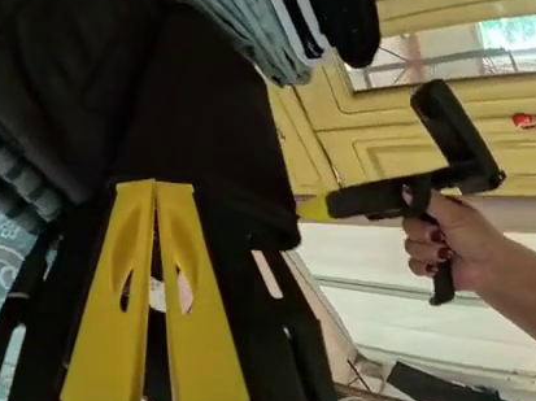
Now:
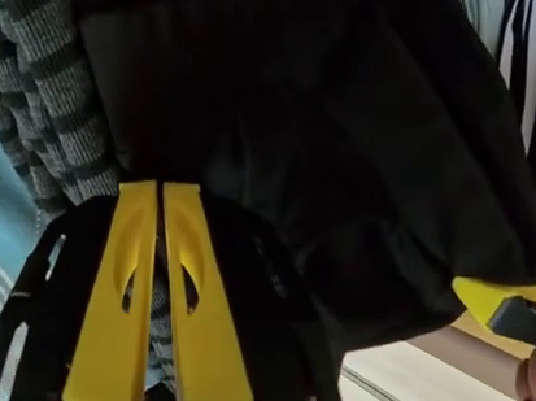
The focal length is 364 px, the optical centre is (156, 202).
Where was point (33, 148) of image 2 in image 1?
out of view
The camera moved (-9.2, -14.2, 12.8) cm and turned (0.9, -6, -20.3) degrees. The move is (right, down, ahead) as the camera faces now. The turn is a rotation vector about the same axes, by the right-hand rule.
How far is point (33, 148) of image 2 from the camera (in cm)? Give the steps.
Same point in image 1: out of view, so can't triangulate
Estimated depth ≈ 27.6 cm
